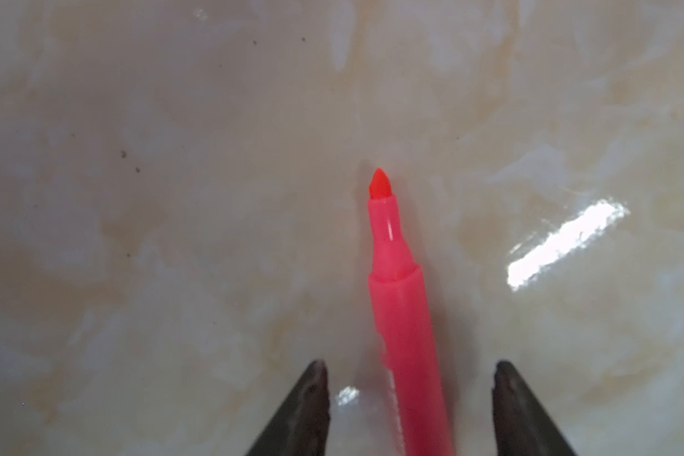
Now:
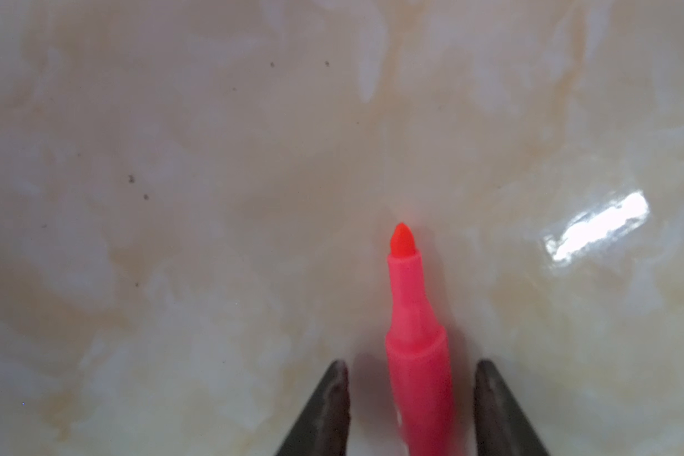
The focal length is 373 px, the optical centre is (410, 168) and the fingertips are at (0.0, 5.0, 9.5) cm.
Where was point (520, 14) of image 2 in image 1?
out of view
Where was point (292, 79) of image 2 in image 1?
[272, 55]
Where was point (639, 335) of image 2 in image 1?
[585, 259]
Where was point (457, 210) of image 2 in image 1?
[423, 159]
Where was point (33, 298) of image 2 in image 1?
[23, 279]
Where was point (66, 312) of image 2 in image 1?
[57, 290]
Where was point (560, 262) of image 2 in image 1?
[514, 201]
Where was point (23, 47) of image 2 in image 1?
[19, 38]
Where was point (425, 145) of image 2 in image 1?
[392, 104]
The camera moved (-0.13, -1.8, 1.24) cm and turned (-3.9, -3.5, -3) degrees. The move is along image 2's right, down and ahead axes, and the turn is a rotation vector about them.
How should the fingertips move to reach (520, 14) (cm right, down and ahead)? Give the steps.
In image 1: out of view, so can't triangulate
Estimated depth ~ 8.3 cm
Right of the camera ~ 2.5 cm
Down from the camera ~ -3.2 cm
Offset = (right, down, depth) - fingertips = (2.5, -3.2, 8.3) - (0.0, 5.0, 9.5) = (2.5, -8.2, -1.2) cm
Is that point where the fingertips would close? no
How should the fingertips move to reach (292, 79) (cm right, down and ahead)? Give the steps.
In image 1: (272, 55)
Lens distortion: small
With the camera's turn undone = (272, 55) rotated by (3.9, 3.5, 3) degrees = (301, 23)
Disparity in y = 23 - 79 = -56 px
Pixels from centre = 23 - 168 = -145 px
Depth = (focal length * move down - pixels from centre * move ahead) / disparity = (373 * (-1.8) - (-145) * 1.24) / (-56) = (-671.4 - (-179.8)) / (-56) = -491.6 / (-56) = 8.8 cm
Right of the camera = (x - centre x) * depth / focal length = (292 - 410) * 8.8 / 373 = -2.8 cm
Down from the camera = (y - centre y) * depth / focal length = (79 - 168) * 8.8 / 373 = -2.1 cm
Offset = (right, down, depth) - fingertips = (-2.8, -2.1, 8.8) - (0.0, 5.0, 9.5) = (-2.8, -7.1, -0.7) cm
Is that point where the fingertips would close? no
